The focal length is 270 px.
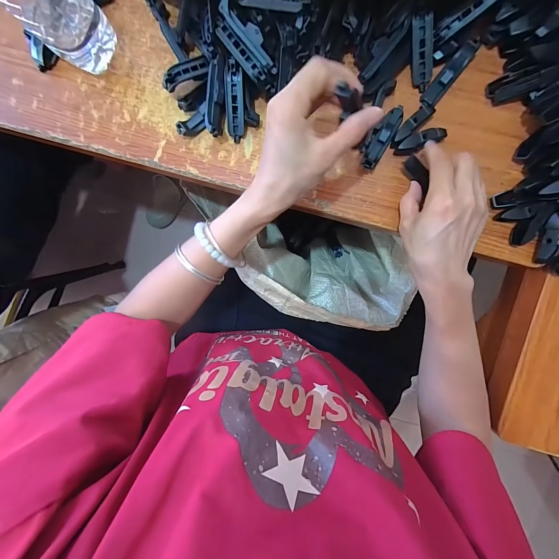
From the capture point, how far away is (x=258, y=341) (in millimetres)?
324

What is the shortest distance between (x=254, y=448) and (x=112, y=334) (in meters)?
0.154

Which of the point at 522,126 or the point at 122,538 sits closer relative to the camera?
the point at 122,538

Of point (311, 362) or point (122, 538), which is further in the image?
point (311, 362)

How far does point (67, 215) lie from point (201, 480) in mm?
1014

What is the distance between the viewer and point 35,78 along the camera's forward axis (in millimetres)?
313

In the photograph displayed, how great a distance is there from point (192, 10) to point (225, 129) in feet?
0.382

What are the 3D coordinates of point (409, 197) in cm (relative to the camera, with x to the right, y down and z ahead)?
(13.6, -8.6, 28.3)

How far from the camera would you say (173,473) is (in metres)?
0.149

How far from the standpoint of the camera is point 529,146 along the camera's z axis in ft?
0.921

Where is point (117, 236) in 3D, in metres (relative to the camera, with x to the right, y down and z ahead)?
(-0.549, -0.147, 0.917)

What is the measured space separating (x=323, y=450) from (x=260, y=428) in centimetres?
5.3

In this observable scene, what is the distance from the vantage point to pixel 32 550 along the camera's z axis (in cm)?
11.6

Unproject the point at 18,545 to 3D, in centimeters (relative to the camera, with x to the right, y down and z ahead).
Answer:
(-11.0, 11.2, 11.4)

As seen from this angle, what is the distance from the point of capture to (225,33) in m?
0.271

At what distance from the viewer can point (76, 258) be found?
0.939m

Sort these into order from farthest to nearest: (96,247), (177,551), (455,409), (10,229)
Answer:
(96,247), (10,229), (455,409), (177,551)

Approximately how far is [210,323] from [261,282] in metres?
0.112

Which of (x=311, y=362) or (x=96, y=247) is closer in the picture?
(x=311, y=362)

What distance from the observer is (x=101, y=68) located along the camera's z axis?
309 millimetres

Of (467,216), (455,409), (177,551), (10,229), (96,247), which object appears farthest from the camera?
(96,247)

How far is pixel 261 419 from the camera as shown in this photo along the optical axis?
0.195 m

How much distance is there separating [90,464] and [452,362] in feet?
1.036
